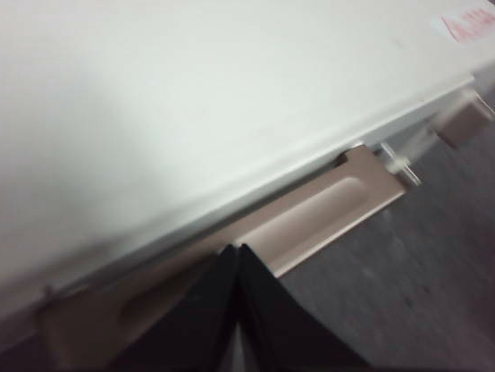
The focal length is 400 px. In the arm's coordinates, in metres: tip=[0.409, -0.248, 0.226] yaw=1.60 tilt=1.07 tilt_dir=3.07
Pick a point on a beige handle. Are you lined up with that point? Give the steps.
Beige handle: pixel (321, 220)
Spot straight below the gripper: (241, 255)
Offset right in the image ~ 0.030 m
Offset up in the image ~ 0.018 m
Image right, in the arm's axes = (cos(yaw), sin(yaw)) = (cos(1.60), sin(1.60)) = (-0.029, 1.000)
Image up, in the arm's axes = (-sin(yaw), cos(yaw)) = (-1.000, -0.029)
Move = offset right * image right + offset up * image up = 0.030 * (-0.029, 1.000) + 0.018 * (-1.000, -0.029) = (-0.019, 0.029) m
New position = tip + move = (0.409, -0.248) + (-0.019, 0.029) = (0.390, -0.219) m
Distance to move = sqrt((-0.019)**2 + 0.029**2) = 0.035 m
Lined up (within 0.02 m)? 0.035 >= 0.02, so no
